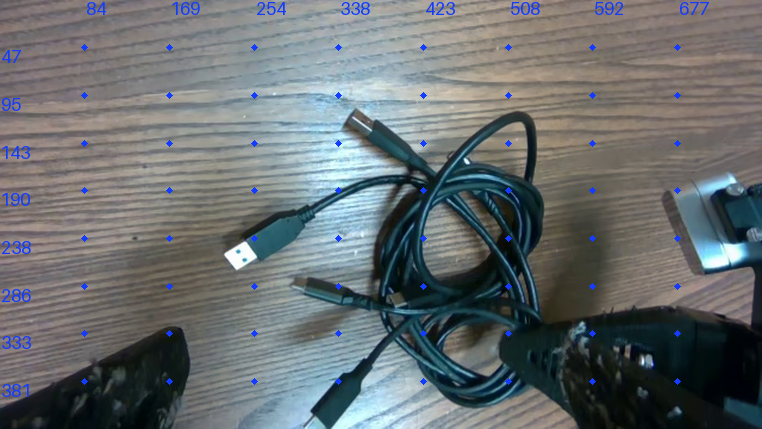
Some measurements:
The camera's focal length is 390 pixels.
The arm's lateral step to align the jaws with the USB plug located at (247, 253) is 0.07 metres to the left.
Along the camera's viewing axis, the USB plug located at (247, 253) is 0.19 metres out.
